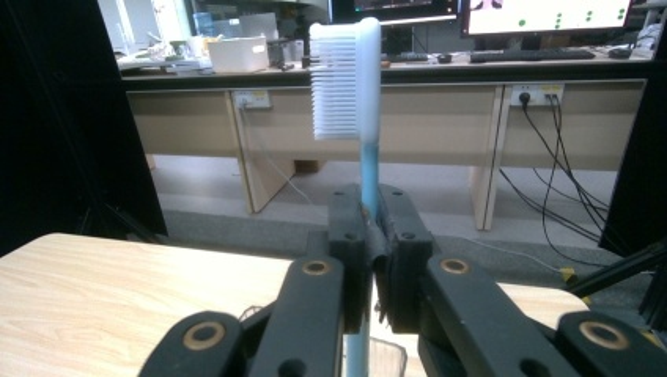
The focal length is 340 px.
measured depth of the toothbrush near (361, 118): 88 mm
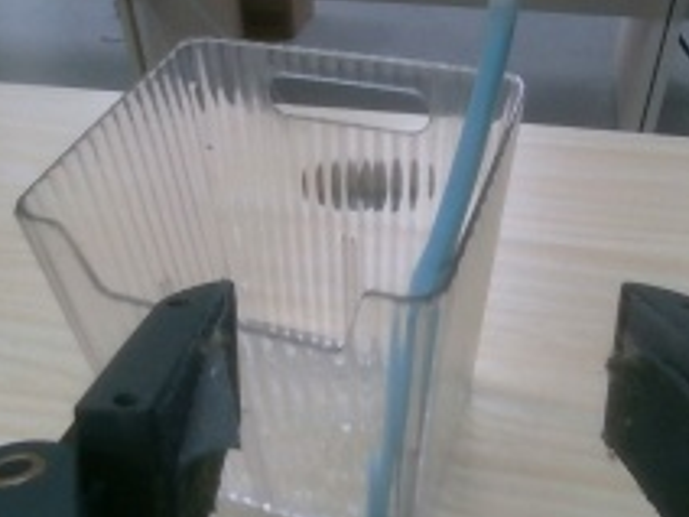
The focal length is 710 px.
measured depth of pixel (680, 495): 81 mm
